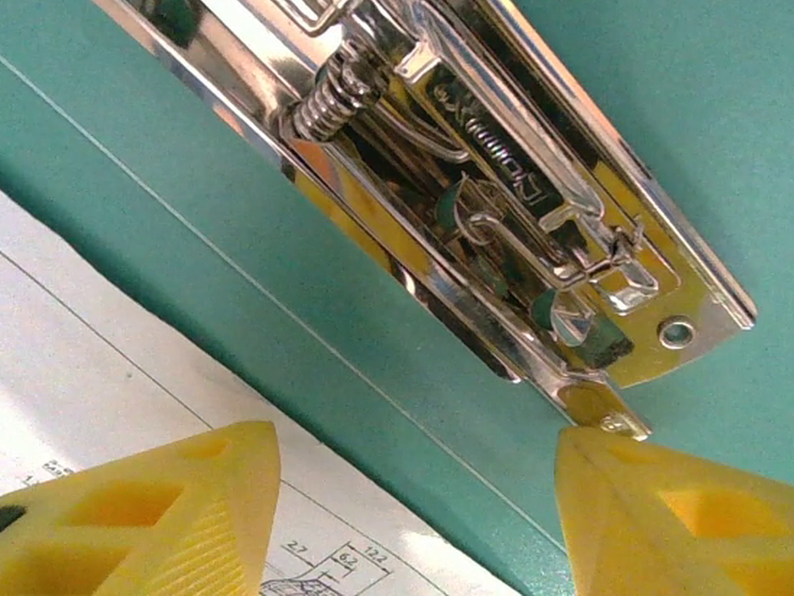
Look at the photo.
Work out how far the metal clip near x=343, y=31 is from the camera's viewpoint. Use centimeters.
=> 7.0 centimetres
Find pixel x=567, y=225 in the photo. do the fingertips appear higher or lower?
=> lower
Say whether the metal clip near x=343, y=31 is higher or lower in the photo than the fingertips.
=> higher
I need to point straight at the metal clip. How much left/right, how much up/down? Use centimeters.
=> left by 1.0 centimetres, up by 6.5 centimetres
